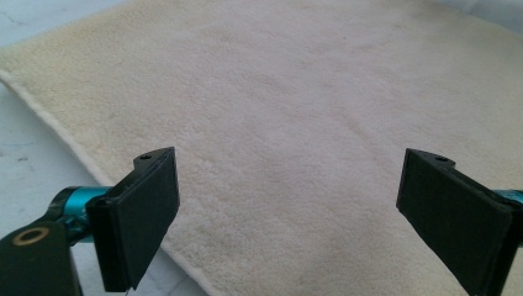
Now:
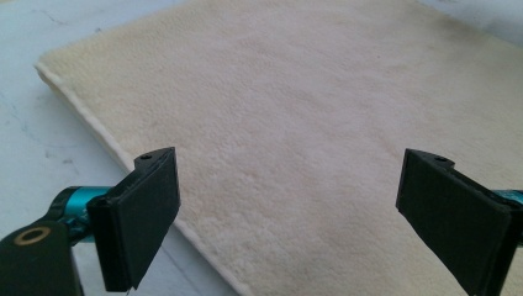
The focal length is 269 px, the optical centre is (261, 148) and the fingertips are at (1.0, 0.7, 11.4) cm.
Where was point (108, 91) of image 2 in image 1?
[62, 86]
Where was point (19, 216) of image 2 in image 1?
out of view
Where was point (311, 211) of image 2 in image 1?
[270, 192]
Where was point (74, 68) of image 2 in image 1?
[26, 64]
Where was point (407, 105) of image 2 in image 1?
[372, 83]
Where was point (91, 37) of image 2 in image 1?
[46, 33]
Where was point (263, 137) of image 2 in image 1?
[222, 122]
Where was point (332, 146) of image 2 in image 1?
[293, 127]
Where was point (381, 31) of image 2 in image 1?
[348, 13]
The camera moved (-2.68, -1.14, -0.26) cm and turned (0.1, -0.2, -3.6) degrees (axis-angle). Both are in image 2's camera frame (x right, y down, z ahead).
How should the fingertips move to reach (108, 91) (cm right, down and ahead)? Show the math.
Same point in image 1: (62, 86)
Lens distortion: small
With the camera's turn undone = (62, 86) rotated by (-0.1, 0.2, 3.6) degrees = (68, 74)
Parallax in x = 68 - 108 = -40 px
Pixels from centre = 68 - 261 = -193 px
Depth = (focal length × move right - pixels from centre × move ahead) / parallax = (269 × (-2.68) - (-193) × (-0.26)) / (-40) = (-720.92 - 50.18) / (-40) = -771.1 / (-40) = 19.3 cm
Right of the camera = (x - centre x) × depth / focal length = (108 - 261) × 19.3 / 269 = -11.0 cm
Down from the camera = (y - centre y) × depth / focal length = (91 - 148) × 19.3 / 269 = -4.1 cm
From the fingertips = (right, down, depth) - fingertips = (-11.0, -4.1, 19.3) - (1.0, 0.7, 11.4) = (-12.0, -4.8, 7.9) cm
Between the fingers? no
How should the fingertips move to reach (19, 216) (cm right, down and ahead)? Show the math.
Same point in image 1: out of view, so can't triangulate
Estimated depth ≈ 14.4 cm
Right of the camera ≈ -13.1 cm
Down from the camera ≈ 3.7 cm
From the fingertips = (right, down, depth) - fingertips = (-13.1, 3.7, 14.4) - (1.0, 0.7, 11.4) = (-14.1, 3.0, 3.0) cm
Between the fingers? no
